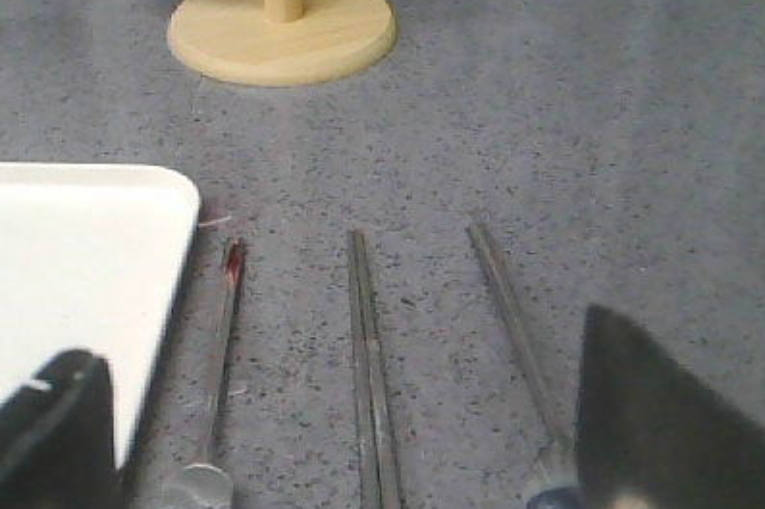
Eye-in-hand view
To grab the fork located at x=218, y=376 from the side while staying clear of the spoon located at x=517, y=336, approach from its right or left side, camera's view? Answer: Left.
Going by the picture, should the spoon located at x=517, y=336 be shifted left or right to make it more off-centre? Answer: Right.
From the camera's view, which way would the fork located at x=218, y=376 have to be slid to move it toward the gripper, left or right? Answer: Right.
